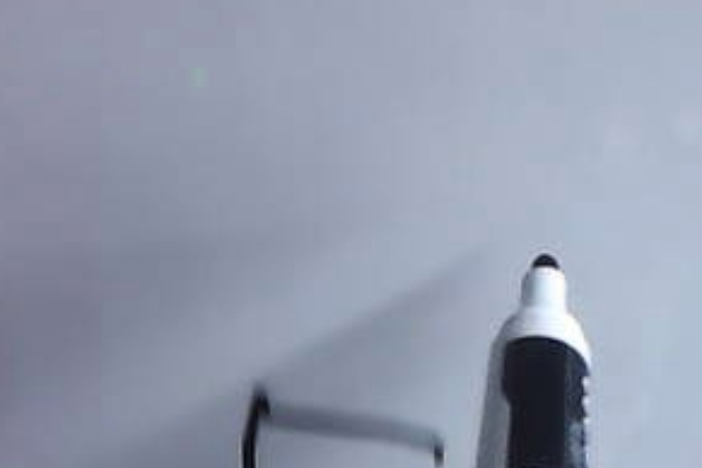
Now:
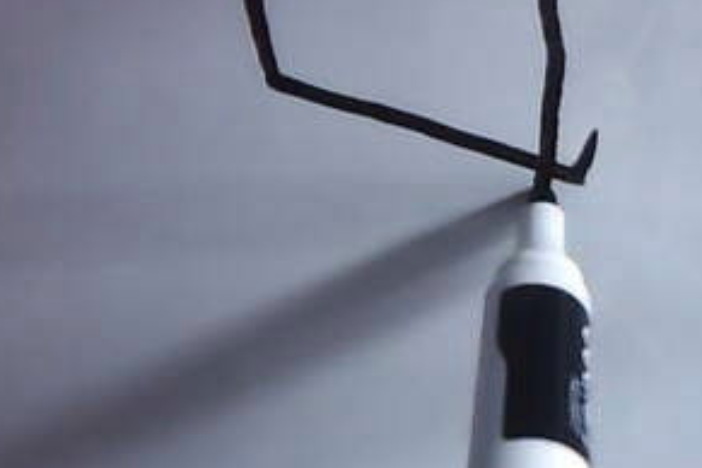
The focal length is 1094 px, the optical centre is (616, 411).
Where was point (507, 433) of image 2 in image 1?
moved
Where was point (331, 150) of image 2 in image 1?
out of view
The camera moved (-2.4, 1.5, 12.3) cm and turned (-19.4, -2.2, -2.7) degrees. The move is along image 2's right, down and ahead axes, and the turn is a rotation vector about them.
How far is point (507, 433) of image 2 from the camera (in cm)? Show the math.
In image 1: it moved, so can't triangulate
Depth ~ 12.2 cm
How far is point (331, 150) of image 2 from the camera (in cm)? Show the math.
In image 1: out of view, so can't triangulate
Depth ~ 16.8 cm
